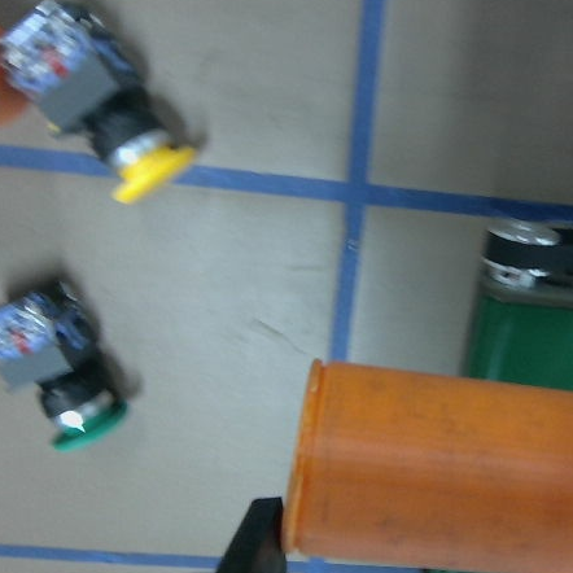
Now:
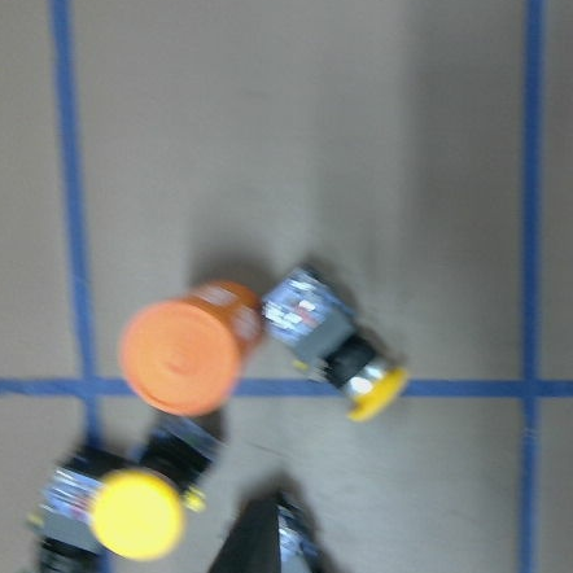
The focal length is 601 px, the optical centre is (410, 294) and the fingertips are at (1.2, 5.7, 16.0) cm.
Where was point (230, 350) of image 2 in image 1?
out of view
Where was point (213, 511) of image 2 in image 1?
out of view
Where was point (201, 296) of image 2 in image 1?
out of view
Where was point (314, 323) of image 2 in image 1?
[66, 74]
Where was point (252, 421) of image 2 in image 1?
[16, 197]
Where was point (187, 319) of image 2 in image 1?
out of view
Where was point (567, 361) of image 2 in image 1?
[403, 165]
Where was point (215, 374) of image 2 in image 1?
out of view
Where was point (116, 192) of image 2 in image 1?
out of view
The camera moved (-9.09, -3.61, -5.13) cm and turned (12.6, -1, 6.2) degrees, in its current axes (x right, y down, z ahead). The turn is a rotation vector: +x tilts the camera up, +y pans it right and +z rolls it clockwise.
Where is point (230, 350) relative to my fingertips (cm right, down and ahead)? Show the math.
In image 1: out of view, so can't triangulate
Depth by eye ~ 25.0 cm
Right of the camera = (x - centre x) * depth / focal length = (230 - 410) * 25.0 / 601 = -7.5 cm
Down from the camera = (y - centre y) * depth / focal length = (350 - 294) * 25.0 / 601 = 2.3 cm
Offset = (right, down, depth) - fingertips = (-7.5, 2.3, 25.0) - (1.2, 5.7, 16.0) = (-8.7, -3.4, 9.0) cm
Would closing now pinch that exact spot? no
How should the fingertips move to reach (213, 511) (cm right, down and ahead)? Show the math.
In image 1: out of view, so can't triangulate
Depth by eye ~ 34.0 cm
Right of the camera = (x - centre x) * depth / focal length = (213 - 410) * 34.0 / 601 = -11.1 cm
Down from the camera = (y - centre y) * depth / focal length = (511 - 294) * 34.0 / 601 = 12.3 cm
Offset = (right, down, depth) - fingertips = (-11.1, 12.3, 34.0) - (1.2, 5.7, 16.0) = (-12.3, 6.6, 18.0) cm
Would closing now pinch that exact spot? no
